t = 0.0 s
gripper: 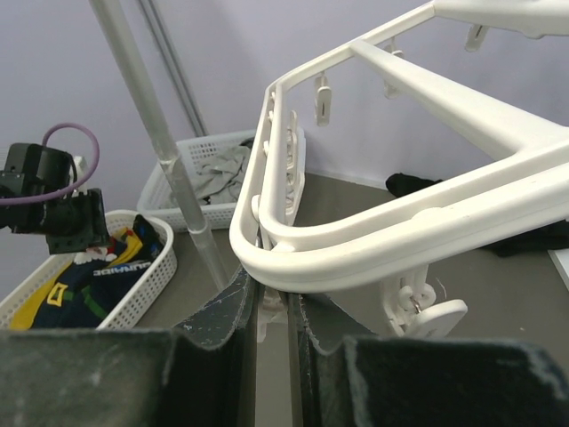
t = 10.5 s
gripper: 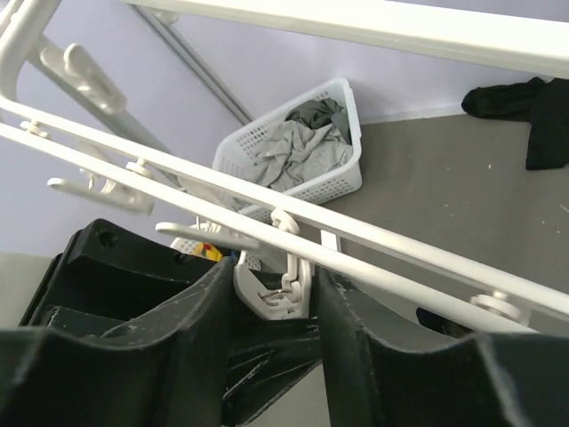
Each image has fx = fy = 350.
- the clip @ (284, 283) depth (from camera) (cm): 15.2
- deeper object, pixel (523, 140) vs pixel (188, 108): pixel (188, 108)
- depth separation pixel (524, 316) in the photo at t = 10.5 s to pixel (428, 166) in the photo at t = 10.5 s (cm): 50.8
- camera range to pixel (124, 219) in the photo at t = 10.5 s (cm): 75.5
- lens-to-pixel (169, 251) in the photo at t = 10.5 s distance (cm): 16.0
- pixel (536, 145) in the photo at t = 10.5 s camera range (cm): 50.5
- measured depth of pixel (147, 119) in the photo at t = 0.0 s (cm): 31.1
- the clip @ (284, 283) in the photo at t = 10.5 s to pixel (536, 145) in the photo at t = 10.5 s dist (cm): 52.8
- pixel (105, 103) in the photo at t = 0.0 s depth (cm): 77.1
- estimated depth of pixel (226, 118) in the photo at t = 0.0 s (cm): 93.3
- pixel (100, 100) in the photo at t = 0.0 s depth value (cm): 75.8
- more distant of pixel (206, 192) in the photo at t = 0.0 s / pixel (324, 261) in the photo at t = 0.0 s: pixel (206, 192) in the photo at t = 0.0 s
